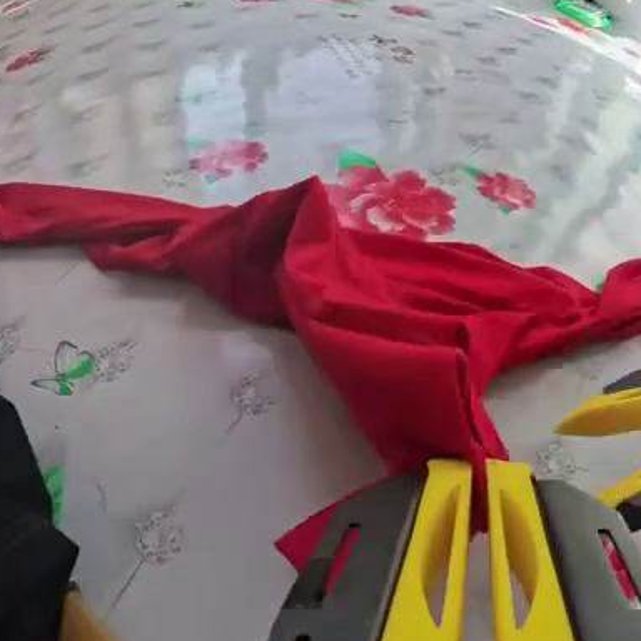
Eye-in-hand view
Does the gap between the lens and the surface at (509, 359) exceed 100 cm? Answer: no
Compared to the surface at (131, 513), how much farther from the lens is the surface at (514, 89), in centimeters? Digits only. Answer: 55.8
the depth at the surface at (194, 379), in centimeters? Digits only. Answer: 43.0
Need depth of the surface at (429, 189) from the camera. (Unit: centimeters) Digits only. Answer: 63.4
What's the camera depth reading for the surface at (541, 157), in centimeters? Digits only. Answer: 73.8
How far is the surface at (429, 189) to the surface at (131, 513), in centimeters? Digits only. Answer: 51.9
Could you estimate how far the surface at (232, 560) is from the camera, in centimeters? Digits only. Answer: 33.1
